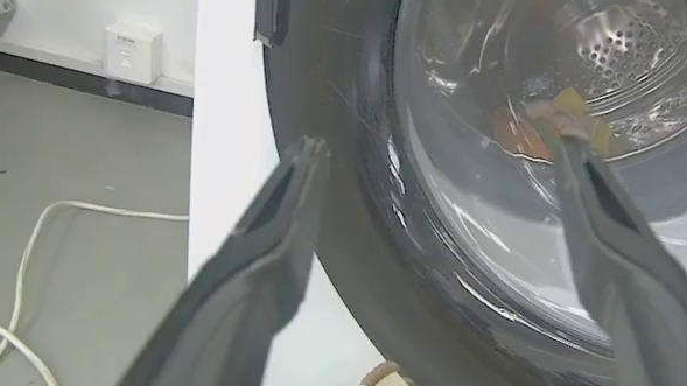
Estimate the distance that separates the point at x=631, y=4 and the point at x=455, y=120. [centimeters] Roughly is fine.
approximately 17 centimeters
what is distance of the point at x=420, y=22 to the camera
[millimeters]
approximately 414 millimeters
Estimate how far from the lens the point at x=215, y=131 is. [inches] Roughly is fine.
approximately 19 inches
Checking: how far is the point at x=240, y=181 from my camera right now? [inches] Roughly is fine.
approximately 20 inches
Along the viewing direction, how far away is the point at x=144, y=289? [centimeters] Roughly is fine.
approximately 81 centimeters
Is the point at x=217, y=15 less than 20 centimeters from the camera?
no
